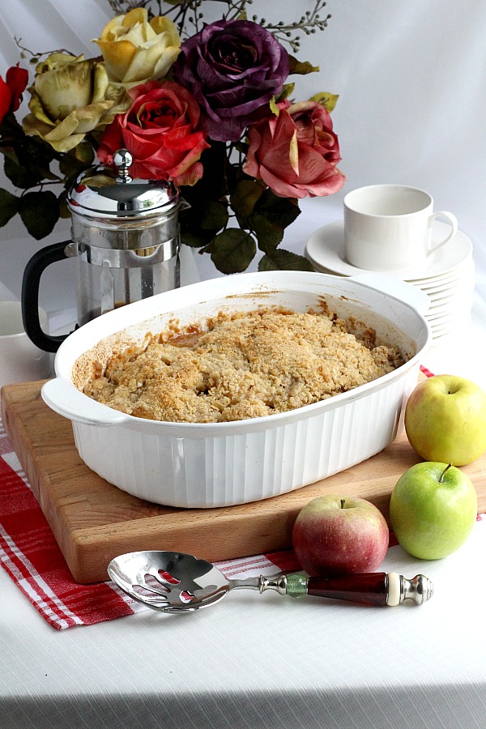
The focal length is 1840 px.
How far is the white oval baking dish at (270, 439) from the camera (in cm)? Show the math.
Opposite edges: (41, 396), (427, 298)
True span ≈ 32.4 cm
Span in the image = √((427 − 41)² + (396 − 298)²) = 398 px
Depth = focal length × true span ÷ span in the image = 1840 × 32.4 ÷ 398 = 149.8 cm
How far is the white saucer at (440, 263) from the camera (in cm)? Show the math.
Opposite edges: (305, 251), (473, 250)
True span ≈ 16.5 cm
Span in the image = √((473 − 305)² + (251 − 250)²) = 168 px
Depth = focal length × true span ÷ span in the image = 1840 × 16.5 ÷ 168 = 180.7 cm
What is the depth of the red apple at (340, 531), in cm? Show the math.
Opposite edges: (292, 535), (389, 535)
True span ≈ 7.7 cm
Span in the image = 389 − 292 = 97 px
Depth = focal length × true span ÷ span in the image = 1840 × 7.7 ÷ 97 = 146.1 cm
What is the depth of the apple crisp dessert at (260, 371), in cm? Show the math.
Opposite edges: (93, 399), (399, 349)
True span ≈ 26.5 cm
Span in the image = √((399 − 93)² + (399 − 349)²) = 310 px
Depth = focal length × true span ÷ span in the image = 1840 × 26.5 ÷ 310 = 157.3 cm
